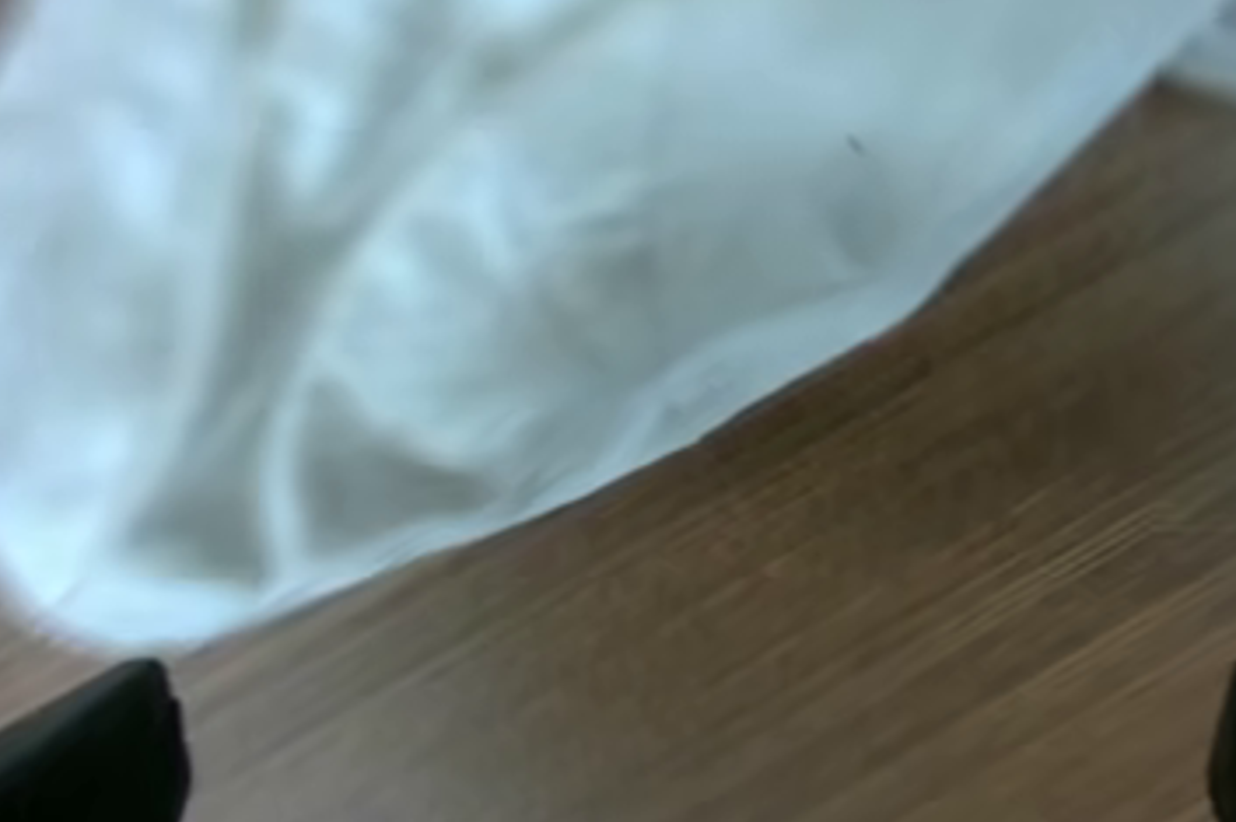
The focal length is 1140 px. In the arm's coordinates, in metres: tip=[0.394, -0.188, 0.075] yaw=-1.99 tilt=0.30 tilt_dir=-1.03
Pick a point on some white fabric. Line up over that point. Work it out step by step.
White fabric: at (463, 148)
Spot straight below the gripper: (606, 409)
Offset right in the picture ~ -0.021 m
Offset up in the picture ~ 0.041 m
Picture right, in the arm's axes = (cos(yaw), sin(yaw)) = (cos(-1.99), sin(-1.99)) = (-0.407, -0.913)
Picture up, in the arm's axes = (-sin(yaw), cos(yaw)) = (0.913, -0.407)
Move = offset right * picture right + offset up * picture up = -0.021 * (-0.407, -0.913) + 0.041 * (0.913, -0.407) = (0.046, 0.002) m
New position = tip + move = (0.394, -0.188) + (0.046, 0.002) = (0.440, -0.186) m
Length of the move = sqrt(0.046**2 + 0.002**2) = 0.046 m
Lined up before moving (within 0.02 m)? 0.046 >= 0.02, so no
